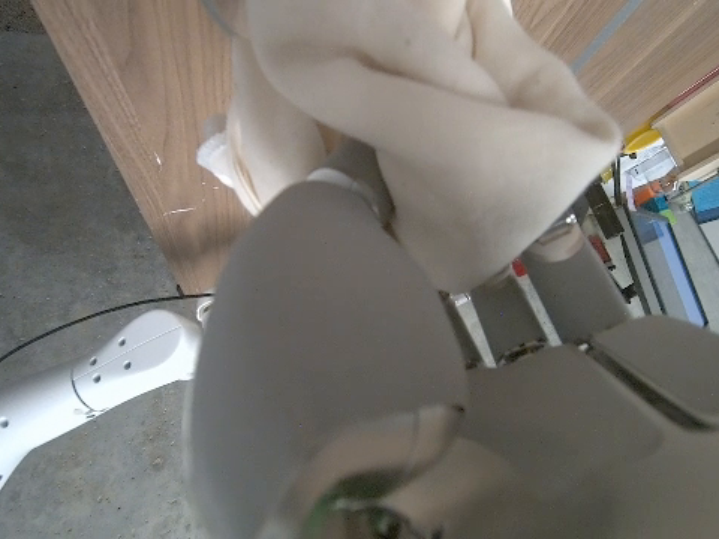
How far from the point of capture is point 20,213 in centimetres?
82.7

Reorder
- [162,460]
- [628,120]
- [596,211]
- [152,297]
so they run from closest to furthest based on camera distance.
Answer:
[628,120], [596,211], [162,460], [152,297]

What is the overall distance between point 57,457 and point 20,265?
0.401 metres

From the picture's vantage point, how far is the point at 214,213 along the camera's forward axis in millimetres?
432

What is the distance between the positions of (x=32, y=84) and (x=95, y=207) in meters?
0.352

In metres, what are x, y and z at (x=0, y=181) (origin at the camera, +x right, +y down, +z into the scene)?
(-0.839, -0.186, 0.835)

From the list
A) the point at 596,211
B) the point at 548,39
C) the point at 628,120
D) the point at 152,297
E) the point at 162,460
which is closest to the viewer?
the point at 548,39

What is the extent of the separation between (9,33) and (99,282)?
0.680 meters

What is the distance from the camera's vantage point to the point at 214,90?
0.925 ft

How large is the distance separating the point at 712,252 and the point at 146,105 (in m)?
2.590

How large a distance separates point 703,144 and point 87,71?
31.63 inches

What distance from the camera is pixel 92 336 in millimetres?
792

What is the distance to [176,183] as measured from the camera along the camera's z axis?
366 millimetres

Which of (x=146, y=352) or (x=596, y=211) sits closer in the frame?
(x=146, y=352)

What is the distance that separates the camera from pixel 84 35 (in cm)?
22.5

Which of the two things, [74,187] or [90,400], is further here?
[74,187]

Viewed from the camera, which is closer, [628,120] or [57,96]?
[628,120]

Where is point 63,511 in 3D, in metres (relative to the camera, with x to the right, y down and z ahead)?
(-0.591, 0.447, 0.677)

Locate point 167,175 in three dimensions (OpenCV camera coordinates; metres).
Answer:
(-0.194, -0.086, 0.352)

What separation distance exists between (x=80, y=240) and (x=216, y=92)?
79.7cm

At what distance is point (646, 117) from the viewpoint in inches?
20.63

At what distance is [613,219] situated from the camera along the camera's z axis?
2.147 ft

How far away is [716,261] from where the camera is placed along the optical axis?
1734mm
